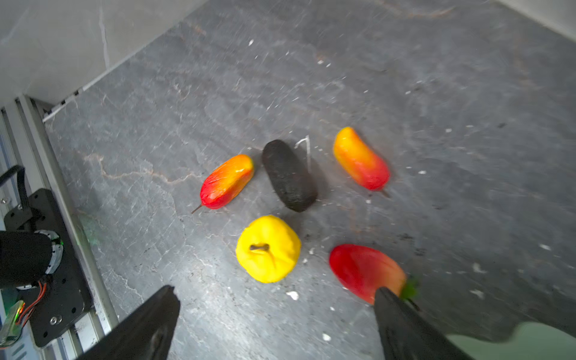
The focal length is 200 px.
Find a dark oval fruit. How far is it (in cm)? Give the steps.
Position in the image: (291, 179)
Edge pixels: (267, 143), (308, 207)
Size in the image = √((308 − 267)² + (207 − 143)²) = 76 px
Real size ≈ 8.9 cm
Depth = focal length × real size / size in the image = 200 × 8.9 / 76 = 23.4 cm
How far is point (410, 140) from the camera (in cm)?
26.6
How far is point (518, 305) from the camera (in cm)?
20.6
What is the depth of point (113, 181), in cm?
30.8
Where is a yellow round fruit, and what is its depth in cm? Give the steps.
Position in the image: (268, 246)
Edge pixels: (247, 227), (289, 271)
Size in the image = √((289 − 247)² + (271 − 227)²) = 61 px
Real size ≈ 5.9 cm
Depth = focal length × real size / size in the image = 200 × 5.9 / 61 = 19.3 cm
